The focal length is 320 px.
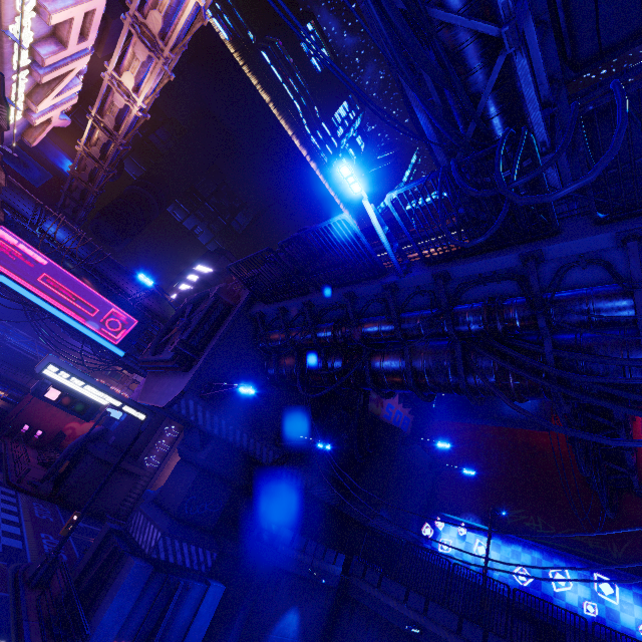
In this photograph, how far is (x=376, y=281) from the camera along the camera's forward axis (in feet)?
31.1

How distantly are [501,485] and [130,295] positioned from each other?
3276 cm

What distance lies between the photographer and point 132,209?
6309 cm

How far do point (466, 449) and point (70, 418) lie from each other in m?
48.8

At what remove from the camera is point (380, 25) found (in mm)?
4703

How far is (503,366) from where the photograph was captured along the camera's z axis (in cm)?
761

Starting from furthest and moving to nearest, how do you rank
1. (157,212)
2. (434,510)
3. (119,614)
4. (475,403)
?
(157,212) → (434,510) → (119,614) → (475,403)

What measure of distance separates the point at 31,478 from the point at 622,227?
38223mm

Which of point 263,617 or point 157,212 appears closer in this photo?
point 263,617

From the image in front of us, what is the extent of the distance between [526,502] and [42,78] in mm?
36325

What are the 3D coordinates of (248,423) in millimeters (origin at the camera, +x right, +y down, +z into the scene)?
(-3131, 4427, 13820)

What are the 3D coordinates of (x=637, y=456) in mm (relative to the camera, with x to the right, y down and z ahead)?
(18409, 7906, 18672)

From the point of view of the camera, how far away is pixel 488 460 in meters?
23.3

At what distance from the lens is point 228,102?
240 feet

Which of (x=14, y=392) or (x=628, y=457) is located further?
(x=14, y=392)

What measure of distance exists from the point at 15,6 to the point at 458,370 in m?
21.1

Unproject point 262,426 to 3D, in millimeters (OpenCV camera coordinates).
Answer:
(-2614, 4714, 14297)

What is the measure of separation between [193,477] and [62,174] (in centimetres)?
6604

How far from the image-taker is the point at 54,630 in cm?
1024

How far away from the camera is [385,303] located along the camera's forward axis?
957cm

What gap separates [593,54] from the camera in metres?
8.88

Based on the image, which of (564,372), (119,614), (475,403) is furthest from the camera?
(119,614)

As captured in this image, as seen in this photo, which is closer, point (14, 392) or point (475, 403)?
point (475, 403)
